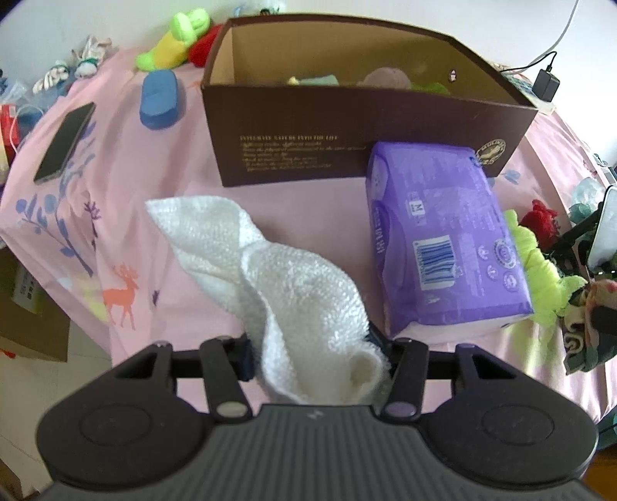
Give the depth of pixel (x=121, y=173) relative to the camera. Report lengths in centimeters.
27.9 cm.
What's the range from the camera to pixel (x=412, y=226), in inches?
7.2 in.
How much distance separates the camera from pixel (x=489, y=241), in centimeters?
17.1 cm.
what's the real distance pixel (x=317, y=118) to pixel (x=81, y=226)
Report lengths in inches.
12.3 in.
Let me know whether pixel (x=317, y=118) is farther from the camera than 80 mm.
Yes.
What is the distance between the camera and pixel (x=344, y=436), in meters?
0.052 m.
